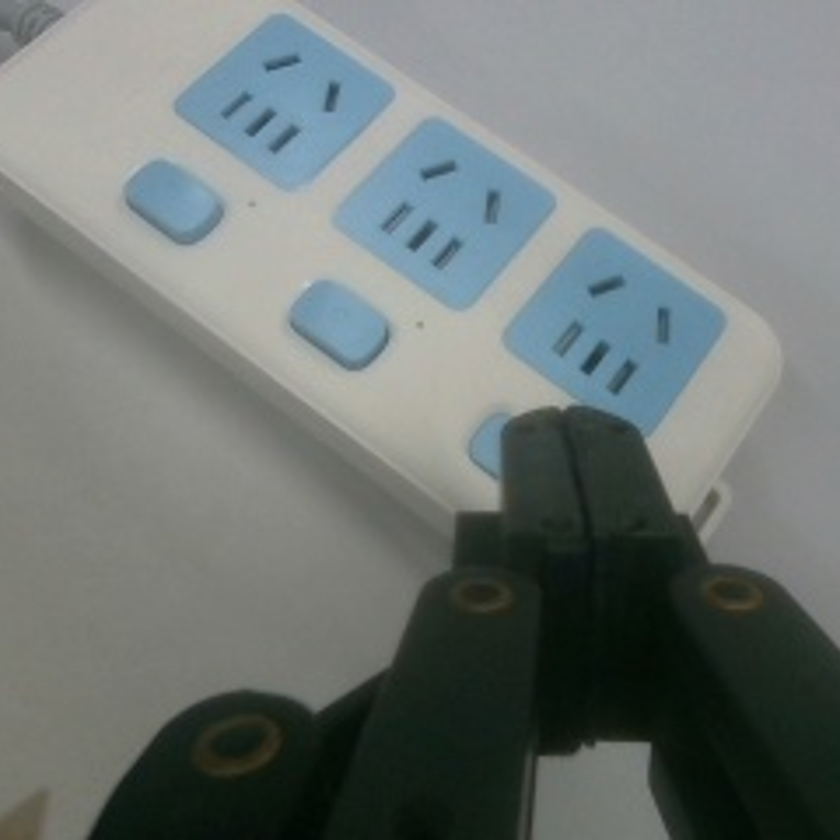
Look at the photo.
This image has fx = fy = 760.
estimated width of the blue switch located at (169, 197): 1.2 cm
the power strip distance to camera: 14.8 cm
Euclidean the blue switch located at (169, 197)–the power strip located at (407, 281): 4.9 cm
